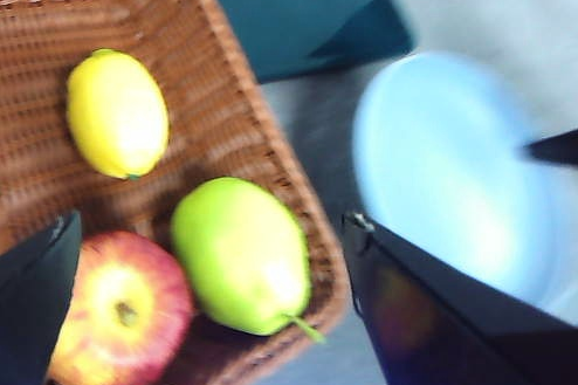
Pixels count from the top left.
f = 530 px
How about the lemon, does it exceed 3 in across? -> nope
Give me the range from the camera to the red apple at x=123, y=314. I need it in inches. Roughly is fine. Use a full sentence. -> From the viewpoint of this photo, the red apple at x=123, y=314 is 9 in away.
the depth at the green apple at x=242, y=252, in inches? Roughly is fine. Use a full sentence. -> The z-distance from the camera to the green apple at x=242, y=252 is 11 in.
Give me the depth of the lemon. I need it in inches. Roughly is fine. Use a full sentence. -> The range from the camera to the lemon is 12 in.
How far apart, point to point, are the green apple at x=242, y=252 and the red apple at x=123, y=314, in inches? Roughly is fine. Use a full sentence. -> The distance separating the green apple at x=242, y=252 and the red apple at x=123, y=314 is roughly 3 in.
